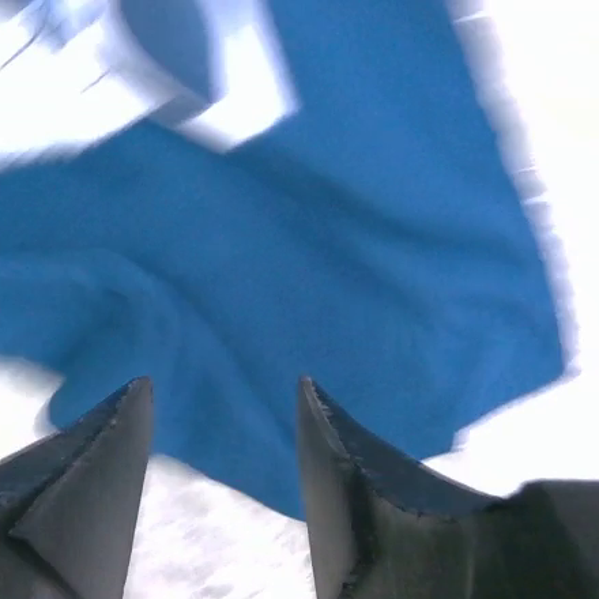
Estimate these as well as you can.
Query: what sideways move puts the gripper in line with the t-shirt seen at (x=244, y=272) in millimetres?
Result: 6 right
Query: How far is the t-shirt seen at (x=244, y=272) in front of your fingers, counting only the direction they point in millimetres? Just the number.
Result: 125
